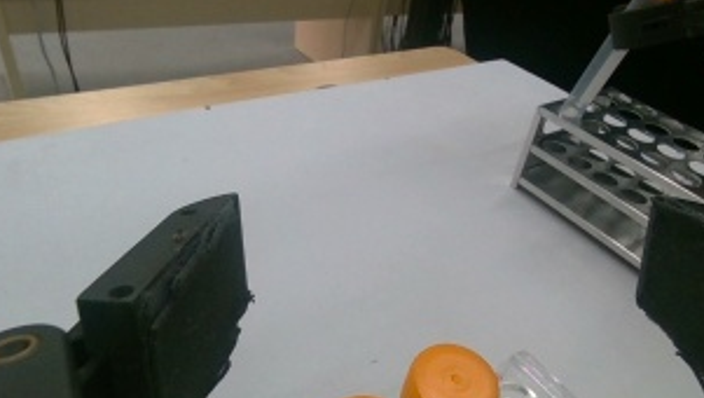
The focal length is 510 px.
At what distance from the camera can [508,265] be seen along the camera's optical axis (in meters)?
0.329

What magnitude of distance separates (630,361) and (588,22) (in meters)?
1.129

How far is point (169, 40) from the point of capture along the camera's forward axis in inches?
93.88

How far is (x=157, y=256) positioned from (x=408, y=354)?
0.209m

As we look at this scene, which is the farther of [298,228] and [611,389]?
[298,228]

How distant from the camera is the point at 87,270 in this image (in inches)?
11.26

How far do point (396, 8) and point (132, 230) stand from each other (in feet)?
5.826

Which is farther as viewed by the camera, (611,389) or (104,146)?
(104,146)

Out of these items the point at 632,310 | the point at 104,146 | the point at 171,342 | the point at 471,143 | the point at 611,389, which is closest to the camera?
the point at 171,342

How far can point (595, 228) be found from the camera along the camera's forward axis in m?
0.351

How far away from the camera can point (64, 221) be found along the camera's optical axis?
31.6 centimetres

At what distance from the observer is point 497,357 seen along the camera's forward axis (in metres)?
0.267

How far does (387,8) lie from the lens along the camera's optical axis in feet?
6.218

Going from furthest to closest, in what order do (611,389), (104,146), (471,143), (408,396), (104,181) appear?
(471,143) → (104,146) → (104,181) → (611,389) → (408,396)

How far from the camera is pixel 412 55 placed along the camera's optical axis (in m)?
0.691

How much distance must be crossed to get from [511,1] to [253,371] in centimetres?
140.3

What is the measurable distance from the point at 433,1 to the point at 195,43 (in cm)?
129.6

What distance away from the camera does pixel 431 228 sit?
0.352m

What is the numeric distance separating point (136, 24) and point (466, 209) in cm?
142.0

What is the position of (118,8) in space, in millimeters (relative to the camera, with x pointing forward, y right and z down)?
(1458, -639, -523)

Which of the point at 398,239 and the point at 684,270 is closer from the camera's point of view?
the point at 684,270

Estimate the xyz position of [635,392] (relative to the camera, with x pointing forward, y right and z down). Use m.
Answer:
(0.257, 0.152, 0.103)

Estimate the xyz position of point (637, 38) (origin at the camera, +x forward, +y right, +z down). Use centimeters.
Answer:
(30.5, 17.7, -10.0)
